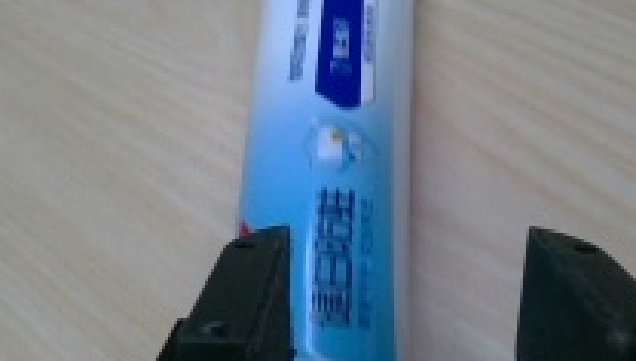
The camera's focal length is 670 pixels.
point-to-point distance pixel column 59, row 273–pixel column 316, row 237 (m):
0.071
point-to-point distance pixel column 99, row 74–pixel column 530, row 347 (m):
0.164
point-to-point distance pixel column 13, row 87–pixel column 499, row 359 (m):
0.166
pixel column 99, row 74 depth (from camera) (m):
0.212
